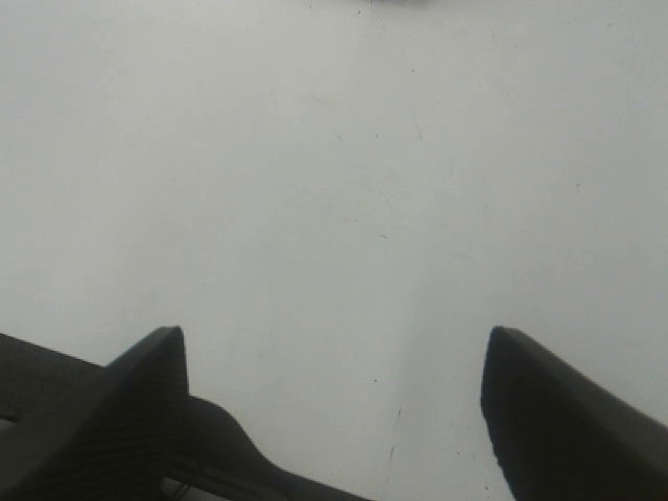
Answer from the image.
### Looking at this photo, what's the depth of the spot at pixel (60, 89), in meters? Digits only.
0.407

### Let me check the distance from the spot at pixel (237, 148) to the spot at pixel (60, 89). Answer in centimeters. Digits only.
14.8

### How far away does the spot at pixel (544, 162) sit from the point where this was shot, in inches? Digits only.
14.9

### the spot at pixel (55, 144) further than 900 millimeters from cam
no

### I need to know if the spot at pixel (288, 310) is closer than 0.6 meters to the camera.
yes

